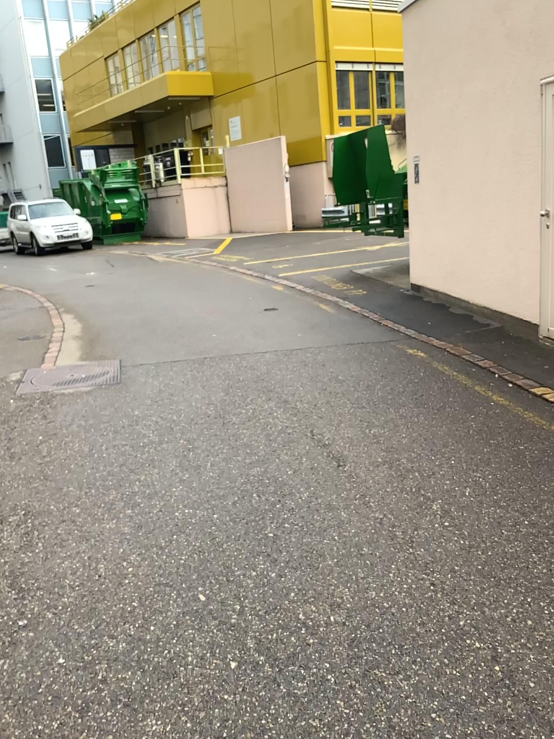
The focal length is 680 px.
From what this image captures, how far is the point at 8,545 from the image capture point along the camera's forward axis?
3065 millimetres

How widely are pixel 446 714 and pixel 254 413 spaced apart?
109 inches

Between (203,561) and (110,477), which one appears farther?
(110,477)

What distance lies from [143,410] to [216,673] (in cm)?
274

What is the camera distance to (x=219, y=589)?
2.65 m

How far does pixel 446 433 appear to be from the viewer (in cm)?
416

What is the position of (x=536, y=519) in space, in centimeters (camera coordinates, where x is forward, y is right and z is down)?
(309, 116, 67)

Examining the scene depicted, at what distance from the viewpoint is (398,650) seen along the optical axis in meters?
2.28

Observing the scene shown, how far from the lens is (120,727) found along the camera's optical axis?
201 centimetres

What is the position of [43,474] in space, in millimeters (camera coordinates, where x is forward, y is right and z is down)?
(3812, -1308, 590)

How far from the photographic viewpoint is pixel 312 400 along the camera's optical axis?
15.8 feet

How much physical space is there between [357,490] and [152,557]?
1101 millimetres

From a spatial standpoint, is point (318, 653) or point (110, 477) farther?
point (110, 477)

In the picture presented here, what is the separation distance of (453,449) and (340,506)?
0.96 metres

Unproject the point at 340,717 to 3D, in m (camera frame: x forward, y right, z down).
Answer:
(2.01, 0.19, 1.03)

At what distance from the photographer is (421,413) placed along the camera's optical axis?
450 centimetres

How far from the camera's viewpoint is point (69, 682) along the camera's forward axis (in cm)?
220

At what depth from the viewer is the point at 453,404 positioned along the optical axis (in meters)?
4.66

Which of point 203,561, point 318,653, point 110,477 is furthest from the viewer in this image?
point 110,477

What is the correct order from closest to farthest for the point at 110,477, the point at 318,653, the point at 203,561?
the point at 318,653, the point at 203,561, the point at 110,477

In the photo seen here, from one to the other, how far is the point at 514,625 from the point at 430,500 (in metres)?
0.97

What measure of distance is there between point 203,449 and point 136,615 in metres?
1.60
